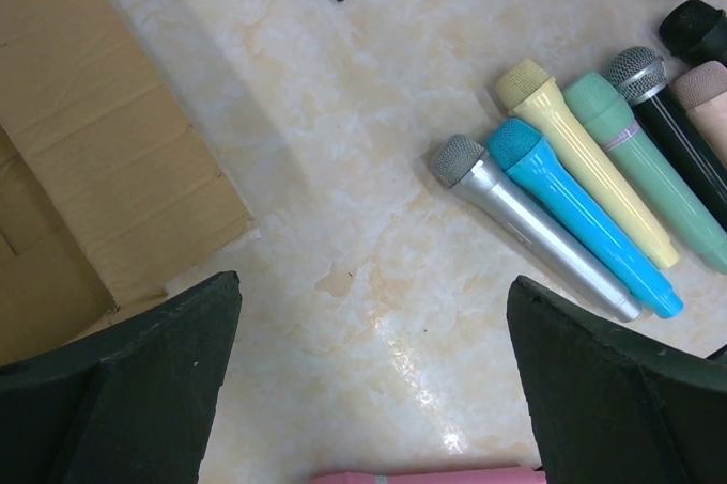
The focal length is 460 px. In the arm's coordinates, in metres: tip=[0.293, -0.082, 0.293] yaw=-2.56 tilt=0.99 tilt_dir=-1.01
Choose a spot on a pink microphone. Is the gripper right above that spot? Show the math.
Pink microphone: at (706, 88)
Going straight down, the gripper lands at: (357, 286)
Offset right in the picture: about 0.318 m
Offset up in the picture: about 0.183 m
Picture right, in the arm's axes = (cos(yaw), sin(yaw)) = (cos(-2.56), sin(-2.56)) = (-0.836, -0.549)
Picture up, in the arm's axes = (-sin(yaw), cos(yaw)) = (0.549, -0.836)
Move = offset right * picture right + offset up * picture up = 0.318 * (-0.836, -0.549) + 0.183 * (0.549, -0.836) = (-0.165, -0.328) m
New position = tip + move = (0.293, -0.082) + (-0.165, -0.328) = (0.128, -0.410) m
Length of the move = sqrt((-0.165)^2 + (-0.328)^2) = 0.367 m
Lined up (within 0.02 m)? 0.367 >= 0.02, so no
